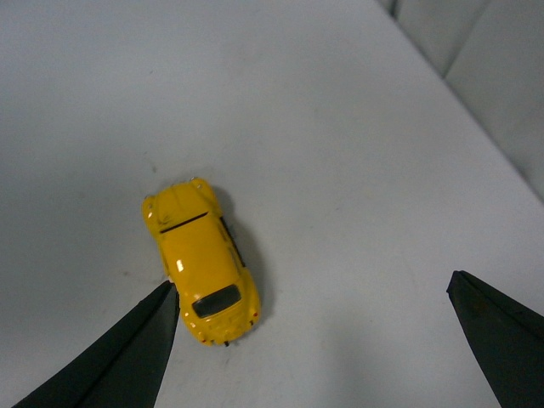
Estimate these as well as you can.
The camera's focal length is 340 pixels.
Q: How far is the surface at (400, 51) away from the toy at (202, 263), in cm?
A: Looks like 26.5 centimeters.
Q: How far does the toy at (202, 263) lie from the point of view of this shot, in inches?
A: Around 7.2 inches.
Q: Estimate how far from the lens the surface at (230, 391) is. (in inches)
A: The camera is 7.5 inches from the surface at (230, 391).
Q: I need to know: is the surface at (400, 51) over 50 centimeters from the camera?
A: No.
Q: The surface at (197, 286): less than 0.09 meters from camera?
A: No.
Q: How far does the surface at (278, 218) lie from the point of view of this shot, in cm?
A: Looks like 23.6 centimeters.
